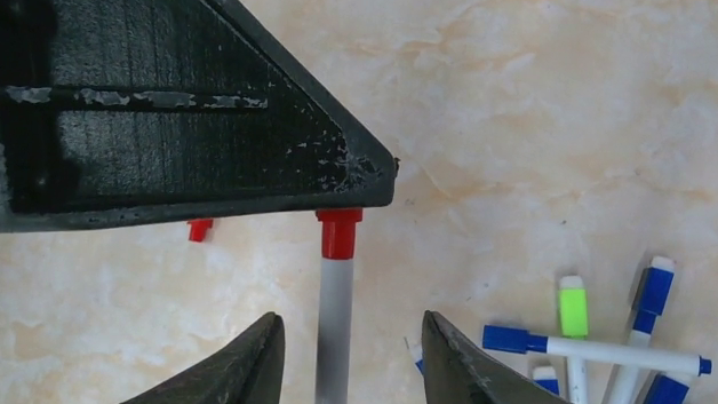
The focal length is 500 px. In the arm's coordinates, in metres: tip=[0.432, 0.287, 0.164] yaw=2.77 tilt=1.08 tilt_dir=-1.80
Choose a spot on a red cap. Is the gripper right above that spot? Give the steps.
Red cap: at (338, 231)
Spot straight below the gripper: (353, 324)
Offset right in the image: about 0.003 m
Offset up in the image: about 0.023 m
Image right, in the arm's axes = (cos(yaw), sin(yaw)) = (cos(2.77), sin(2.77)) = (-0.932, 0.363)
Image up, in the arm's axes = (-sin(yaw), cos(yaw)) = (-0.363, -0.932)
Move = offset right * image right + offset up * image up = 0.003 * (-0.932, 0.363) + 0.023 * (-0.363, -0.932) = (-0.011, -0.020) m
New position = tip + move = (0.432, 0.287) + (-0.011, -0.020) = (0.421, 0.267) m
Length of the move = sqrt((-0.011)^2 + (-0.020)^2) = 0.023 m
Lined up (within 0.02 m)? 0.023 >= 0.02, so no
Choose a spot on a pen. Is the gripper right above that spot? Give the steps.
Pen: at (332, 355)
Spot straight below the gripper: (353, 324)
Offset right in the image: about -0.002 m
Offset up in the image: about -0.008 m
Image right, in the arm's axes = (cos(yaw), sin(yaw)) = (cos(2.77), sin(2.77)) = (-0.932, 0.363)
Image up, in the arm's axes = (-sin(yaw), cos(yaw)) = (-0.363, -0.932)
Move = offset right * image right + offset up * image up = -0.002 * (-0.932, 0.363) + (-0.008) * (-0.363, -0.932) = (0.005, 0.007) m
New position = tip + move = (0.432, 0.287) + (0.005, 0.007) = (0.437, 0.294) m
Length of the move = sqrt(0.005^2 + 0.007^2) = 0.009 m
Lined up (within 0.02 m)? 0.009 < 0.02, so yes
